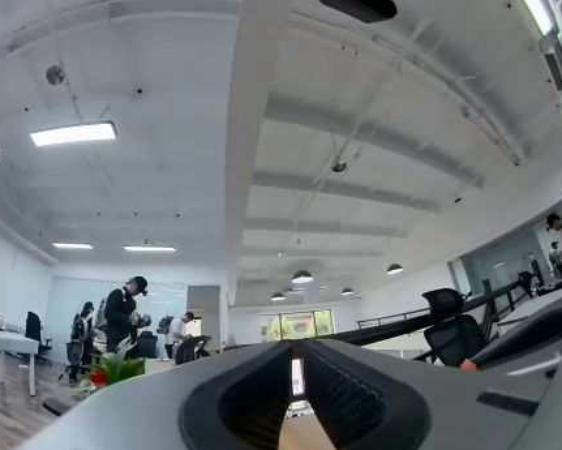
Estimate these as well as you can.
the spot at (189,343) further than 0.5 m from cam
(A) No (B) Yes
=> B
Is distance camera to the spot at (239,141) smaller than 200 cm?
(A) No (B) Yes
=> B
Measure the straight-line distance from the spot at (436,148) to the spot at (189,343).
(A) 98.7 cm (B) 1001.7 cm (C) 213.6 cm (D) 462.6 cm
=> D
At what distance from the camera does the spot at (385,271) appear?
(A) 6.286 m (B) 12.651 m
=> A
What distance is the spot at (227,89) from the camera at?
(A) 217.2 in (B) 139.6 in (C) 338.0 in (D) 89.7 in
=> D
